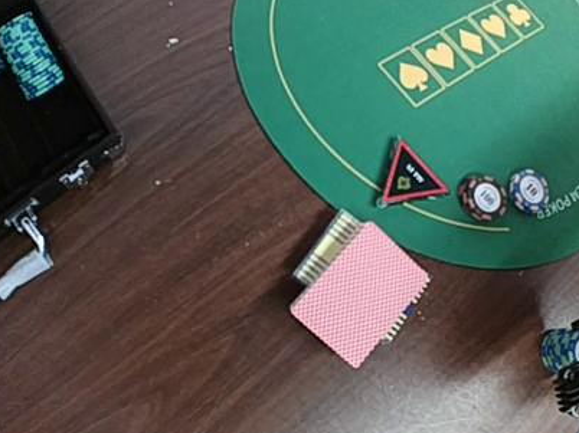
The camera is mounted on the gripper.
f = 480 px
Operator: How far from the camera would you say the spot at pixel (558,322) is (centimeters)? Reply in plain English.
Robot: The spot at pixel (558,322) has a depth from the camera of 39.2 cm.
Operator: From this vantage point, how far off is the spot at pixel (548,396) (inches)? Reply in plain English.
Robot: The spot at pixel (548,396) sits 14.6 in from the camera.
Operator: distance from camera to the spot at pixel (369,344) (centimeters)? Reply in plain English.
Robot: The spot at pixel (369,344) sits 33.7 cm from the camera.
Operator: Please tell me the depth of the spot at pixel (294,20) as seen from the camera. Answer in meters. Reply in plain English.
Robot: Along the camera's viewing axis, the spot at pixel (294,20) is 0.447 m out.
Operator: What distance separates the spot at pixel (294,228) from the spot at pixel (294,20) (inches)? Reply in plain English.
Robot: The spot at pixel (294,228) and the spot at pixel (294,20) sit about 8.2 in from each other.
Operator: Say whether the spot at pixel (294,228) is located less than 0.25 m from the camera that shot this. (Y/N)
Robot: N
